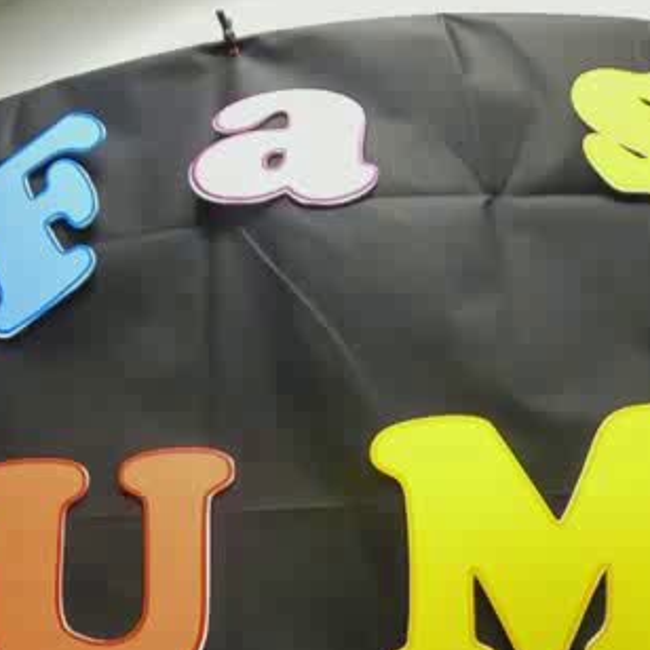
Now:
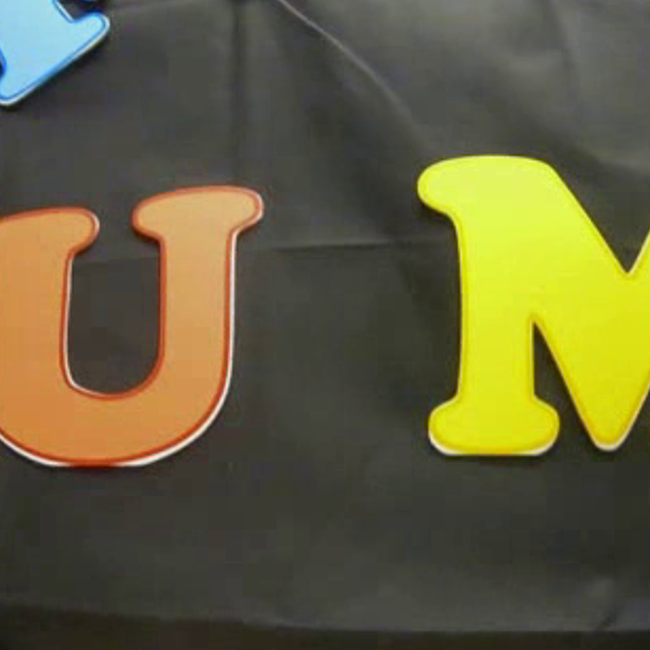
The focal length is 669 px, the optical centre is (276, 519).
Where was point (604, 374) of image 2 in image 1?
[538, 615]
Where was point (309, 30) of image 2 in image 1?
[275, 277]
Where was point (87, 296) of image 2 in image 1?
[79, 548]
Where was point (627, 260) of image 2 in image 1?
[558, 507]
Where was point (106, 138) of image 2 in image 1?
[93, 383]
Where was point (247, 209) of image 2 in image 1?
[220, 473]
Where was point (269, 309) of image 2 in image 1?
[239, 566]
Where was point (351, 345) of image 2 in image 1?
[311, 599]
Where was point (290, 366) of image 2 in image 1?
[258, 618]
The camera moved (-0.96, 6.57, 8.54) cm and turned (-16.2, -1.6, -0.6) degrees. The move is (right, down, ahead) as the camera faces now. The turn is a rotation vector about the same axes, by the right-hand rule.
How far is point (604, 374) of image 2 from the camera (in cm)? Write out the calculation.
Same point in image 1: (538, 615)
Lens distortion: too large to triangulate
Estimated depth ~ 45.7 cm
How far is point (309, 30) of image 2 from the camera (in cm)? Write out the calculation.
Same point in image 1: (275, 277)
Lens distortion: too large to triangulate
Estimated depth ~ 45.7 cm
